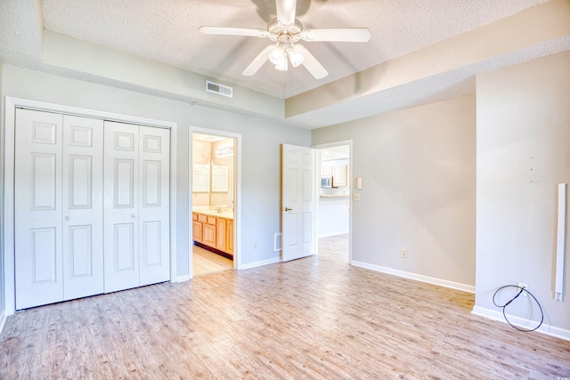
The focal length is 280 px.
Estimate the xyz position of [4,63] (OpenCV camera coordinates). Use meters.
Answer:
(-2.64, -1.19, 2.68)

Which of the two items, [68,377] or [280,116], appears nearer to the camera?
[68,377]

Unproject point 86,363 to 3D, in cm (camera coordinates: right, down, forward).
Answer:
(-142, 124, 203)

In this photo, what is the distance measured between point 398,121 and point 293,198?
207 cm

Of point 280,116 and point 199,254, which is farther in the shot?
point 199,254

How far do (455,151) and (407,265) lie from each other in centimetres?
168

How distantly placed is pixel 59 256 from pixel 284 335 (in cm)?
251

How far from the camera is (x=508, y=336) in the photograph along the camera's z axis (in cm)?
242

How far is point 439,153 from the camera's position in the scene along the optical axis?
12.3ft

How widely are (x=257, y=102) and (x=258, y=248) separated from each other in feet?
7.55

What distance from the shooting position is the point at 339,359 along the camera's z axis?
6.84ft

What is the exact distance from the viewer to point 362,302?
3160mm

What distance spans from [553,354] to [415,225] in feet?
6.50

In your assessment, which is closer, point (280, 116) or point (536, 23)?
point (536, 23)

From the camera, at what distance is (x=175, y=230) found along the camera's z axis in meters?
3.74

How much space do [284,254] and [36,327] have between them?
3219mm

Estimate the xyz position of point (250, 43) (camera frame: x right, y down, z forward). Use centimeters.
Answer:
(-34, -147, 284)

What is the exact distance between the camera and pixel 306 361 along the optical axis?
206 cm

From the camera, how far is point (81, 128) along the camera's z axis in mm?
3107

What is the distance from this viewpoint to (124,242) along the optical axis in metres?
3.41

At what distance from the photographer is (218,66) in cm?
337

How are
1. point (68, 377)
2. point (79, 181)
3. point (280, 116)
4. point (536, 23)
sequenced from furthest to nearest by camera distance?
point (280, 116) → point (79, 181) → point (536, 23) → point (68, 377)

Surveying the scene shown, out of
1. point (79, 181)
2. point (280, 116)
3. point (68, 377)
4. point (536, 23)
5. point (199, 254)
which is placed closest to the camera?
point (68, 377)
